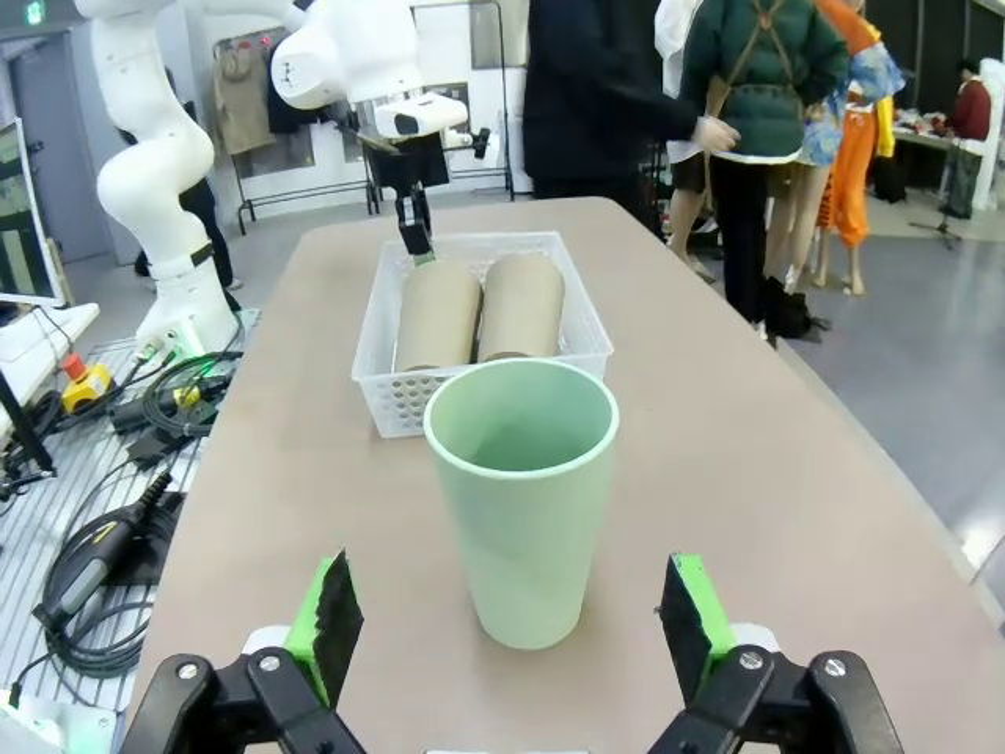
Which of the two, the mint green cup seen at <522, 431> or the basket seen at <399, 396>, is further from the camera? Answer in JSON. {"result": "basket"}
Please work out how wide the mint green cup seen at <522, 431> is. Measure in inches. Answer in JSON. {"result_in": 2.9}
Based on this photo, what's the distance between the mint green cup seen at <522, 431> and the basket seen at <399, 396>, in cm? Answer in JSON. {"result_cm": 17.6}
